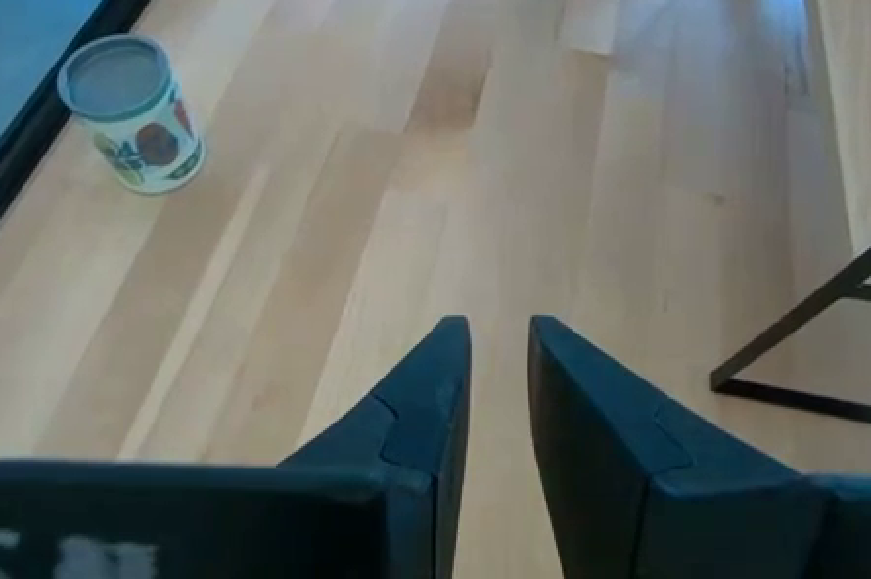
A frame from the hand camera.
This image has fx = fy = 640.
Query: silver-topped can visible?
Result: yes
